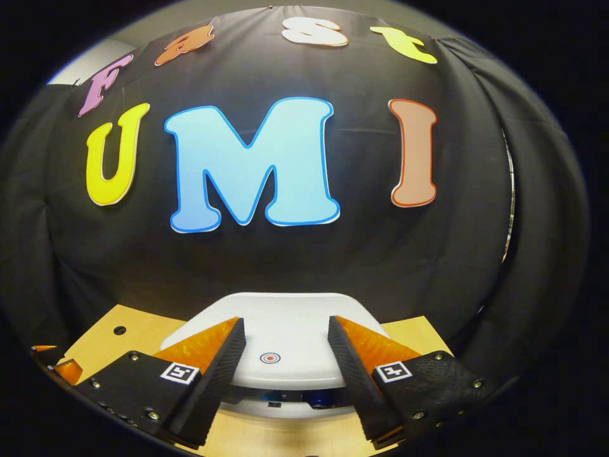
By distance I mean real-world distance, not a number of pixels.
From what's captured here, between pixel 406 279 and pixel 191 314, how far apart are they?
0.62m

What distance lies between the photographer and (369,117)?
35.9 cm

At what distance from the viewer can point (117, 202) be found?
34.7cm

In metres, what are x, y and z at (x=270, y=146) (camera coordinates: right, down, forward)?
(-0.061, -0.177, 0.354)

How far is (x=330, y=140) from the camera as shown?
0.37m

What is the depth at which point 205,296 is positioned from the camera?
442 mm

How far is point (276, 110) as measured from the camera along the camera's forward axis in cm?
33.7

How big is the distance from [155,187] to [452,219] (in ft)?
2.50

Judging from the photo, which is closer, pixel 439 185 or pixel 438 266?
pixel 439 185

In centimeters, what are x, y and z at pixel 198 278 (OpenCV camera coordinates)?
(-25.5, 13.6, 42.6)

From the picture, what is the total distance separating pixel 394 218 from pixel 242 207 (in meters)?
0.34

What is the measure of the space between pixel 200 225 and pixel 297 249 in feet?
0.70

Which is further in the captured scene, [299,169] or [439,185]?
[439,185]

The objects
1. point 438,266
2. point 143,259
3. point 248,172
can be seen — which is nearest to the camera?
point 248,172

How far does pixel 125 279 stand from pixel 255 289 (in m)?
0.43

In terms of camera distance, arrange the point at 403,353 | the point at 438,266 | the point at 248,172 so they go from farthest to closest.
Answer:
the point at 438,266 > the point at 248,172 > the point at 403,353

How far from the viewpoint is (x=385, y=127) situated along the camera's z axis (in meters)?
0.37

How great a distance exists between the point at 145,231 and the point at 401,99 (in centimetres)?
72.0

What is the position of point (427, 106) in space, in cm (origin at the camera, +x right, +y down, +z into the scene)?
(32.6, -35.4, 35.3)

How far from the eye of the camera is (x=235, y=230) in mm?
397

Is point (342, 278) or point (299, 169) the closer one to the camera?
point (299, 169)

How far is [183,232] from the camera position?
1.258ft

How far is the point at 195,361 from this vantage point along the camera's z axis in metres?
0.07
